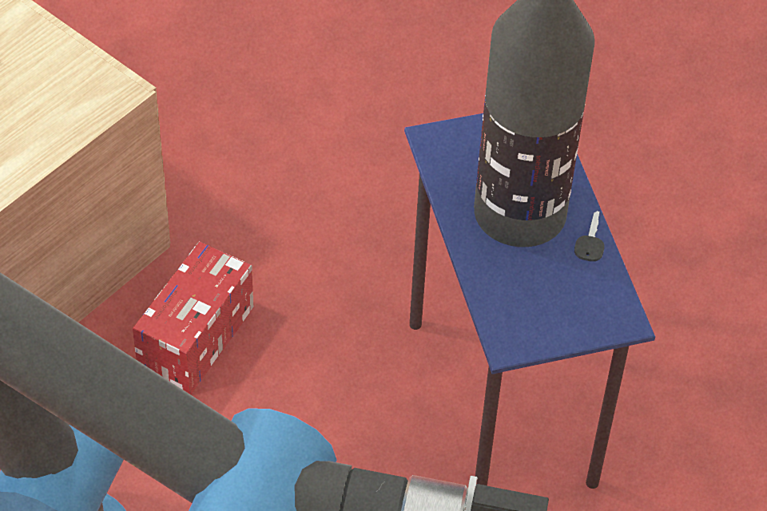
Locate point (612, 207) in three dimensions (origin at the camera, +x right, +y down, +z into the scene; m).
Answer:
(0.261, -0.055, 2.251)

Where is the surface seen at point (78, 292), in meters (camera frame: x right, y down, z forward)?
(-0.323, 0.039, 2.097)

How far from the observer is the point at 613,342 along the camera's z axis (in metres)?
1.77

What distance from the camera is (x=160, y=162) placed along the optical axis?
208.0cm

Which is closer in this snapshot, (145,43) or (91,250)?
(91,250)

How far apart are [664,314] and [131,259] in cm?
58.4

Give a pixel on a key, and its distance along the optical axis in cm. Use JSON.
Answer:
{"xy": [590, 243], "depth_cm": 183.6}

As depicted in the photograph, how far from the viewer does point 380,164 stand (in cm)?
228.0

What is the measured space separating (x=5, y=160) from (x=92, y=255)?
0.18 meters

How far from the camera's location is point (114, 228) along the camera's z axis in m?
2.08

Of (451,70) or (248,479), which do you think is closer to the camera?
(248,479)

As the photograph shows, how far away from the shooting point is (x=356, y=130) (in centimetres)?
231.1

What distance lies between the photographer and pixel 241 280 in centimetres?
207.9

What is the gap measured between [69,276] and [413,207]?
0.41m

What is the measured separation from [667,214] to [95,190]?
0.66 metres

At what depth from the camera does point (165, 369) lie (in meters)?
2.06

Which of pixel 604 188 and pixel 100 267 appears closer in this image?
pixel 100 267

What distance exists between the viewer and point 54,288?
2.05 metres
